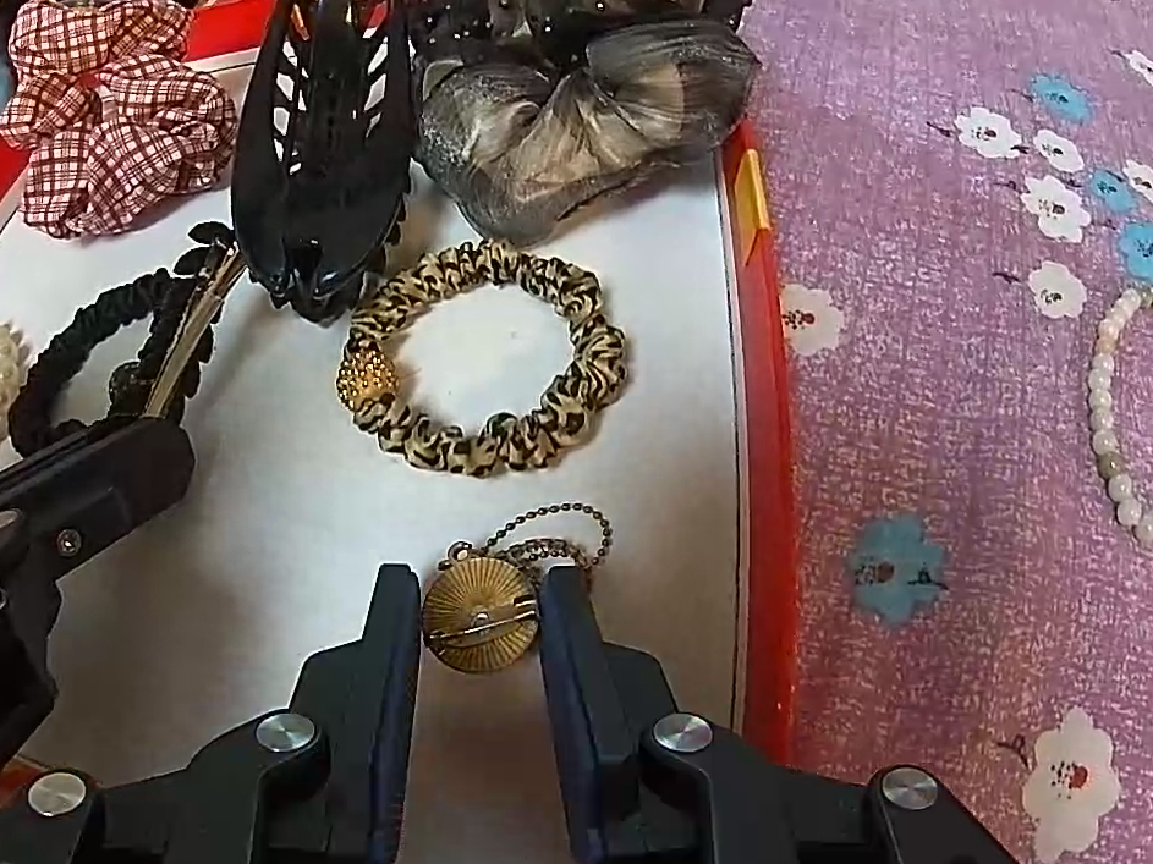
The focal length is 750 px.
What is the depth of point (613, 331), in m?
0.151
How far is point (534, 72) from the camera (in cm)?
16.7
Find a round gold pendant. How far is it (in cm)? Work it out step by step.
Location: (481, 606)
Edge pixels: (480, 555), (480, 672)
Span in pixels = 672 - 555 = 117 px
Actual span ≈ 2.0 cm
Distance = focal length · actual span / span in pixels = 750 · 2.0 / 117 = 12.8 cm
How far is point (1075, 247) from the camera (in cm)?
15.0
